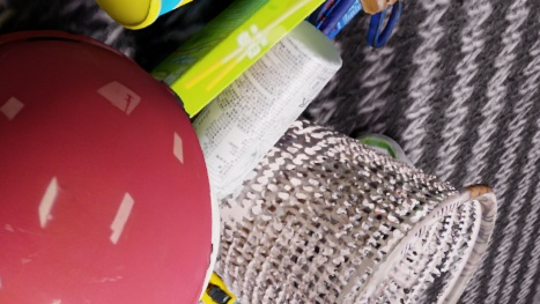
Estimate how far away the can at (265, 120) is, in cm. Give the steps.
Edges: (335, 43), (211, 190)
True size ≈ 14.4 cm
Size in the image = √((335 - 211)² + (190 - 43)²) = 192 px
Focal length ≈ 1060 px
Depth = focal length · true size / size in the image = 1060 · 14.4 / 192 = 79.5 cm
